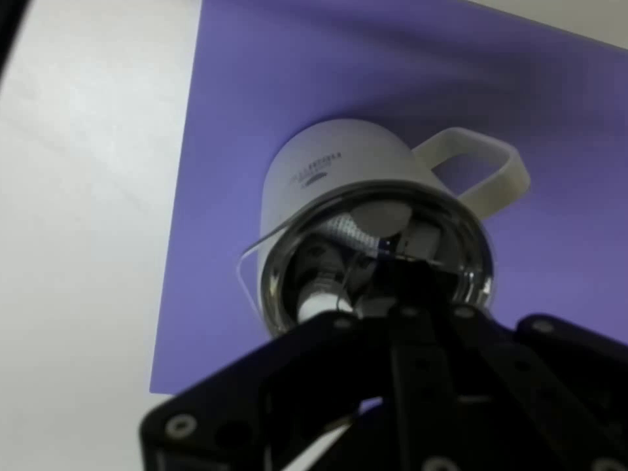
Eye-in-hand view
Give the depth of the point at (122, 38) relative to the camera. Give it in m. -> ~0.217 metres
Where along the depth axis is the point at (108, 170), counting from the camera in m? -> ~0.242 metres
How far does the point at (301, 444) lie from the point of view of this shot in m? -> ~0.110 metres
